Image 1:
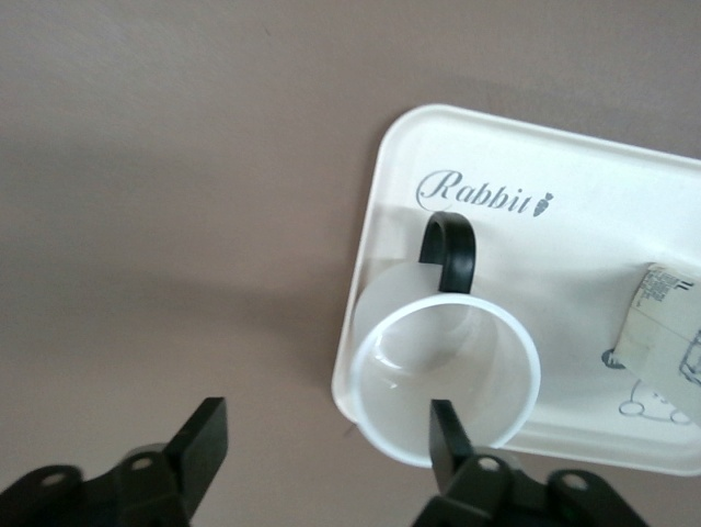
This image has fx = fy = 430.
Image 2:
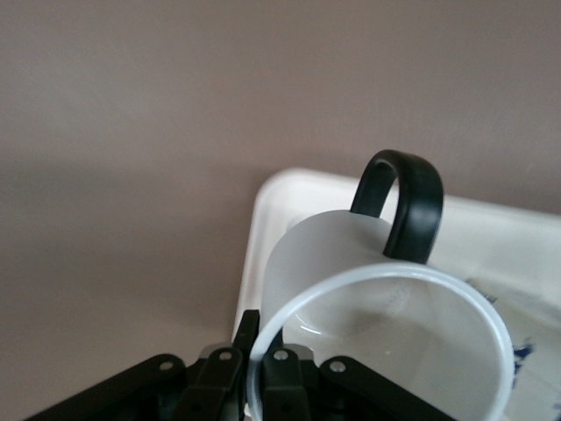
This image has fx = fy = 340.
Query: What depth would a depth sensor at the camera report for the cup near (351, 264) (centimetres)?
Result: 11.6 centimetres.
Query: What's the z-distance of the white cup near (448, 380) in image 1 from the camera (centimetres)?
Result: 28.5 centimetres.
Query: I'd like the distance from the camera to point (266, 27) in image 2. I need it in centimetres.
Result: 26.3 centimetres.
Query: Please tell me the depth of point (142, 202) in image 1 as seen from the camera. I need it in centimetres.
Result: 26.9 centimetres.
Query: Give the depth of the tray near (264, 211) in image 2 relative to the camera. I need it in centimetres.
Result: 27.7 centimetres.
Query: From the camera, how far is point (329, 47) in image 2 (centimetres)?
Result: 26.7 centimetres.
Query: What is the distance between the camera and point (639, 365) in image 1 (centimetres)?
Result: 27.8 centimetres.
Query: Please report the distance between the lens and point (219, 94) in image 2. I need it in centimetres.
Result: 26.8 centimetres.
